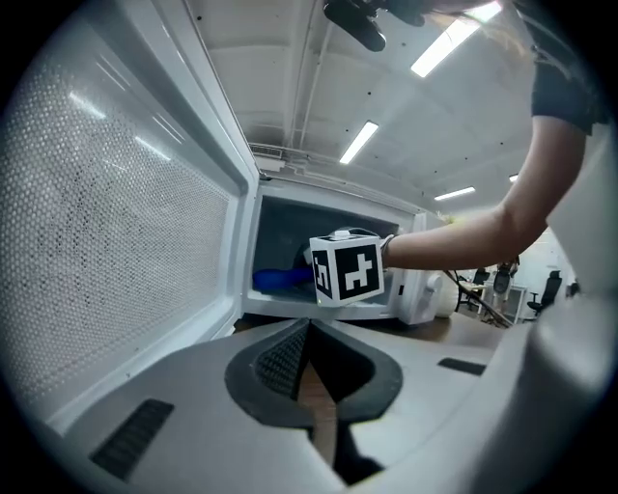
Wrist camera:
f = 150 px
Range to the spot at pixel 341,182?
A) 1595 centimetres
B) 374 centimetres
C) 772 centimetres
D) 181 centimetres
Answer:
B)
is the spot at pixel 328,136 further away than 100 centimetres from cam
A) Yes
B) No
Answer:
A)
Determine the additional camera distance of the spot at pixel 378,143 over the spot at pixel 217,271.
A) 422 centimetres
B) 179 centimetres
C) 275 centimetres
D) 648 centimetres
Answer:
C)
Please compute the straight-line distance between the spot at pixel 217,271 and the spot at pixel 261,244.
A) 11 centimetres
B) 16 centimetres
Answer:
B)
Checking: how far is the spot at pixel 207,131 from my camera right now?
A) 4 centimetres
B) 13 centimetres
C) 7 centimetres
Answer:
C)
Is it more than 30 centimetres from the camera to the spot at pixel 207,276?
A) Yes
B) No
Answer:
B)
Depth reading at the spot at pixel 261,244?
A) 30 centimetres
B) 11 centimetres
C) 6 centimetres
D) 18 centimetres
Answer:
A)
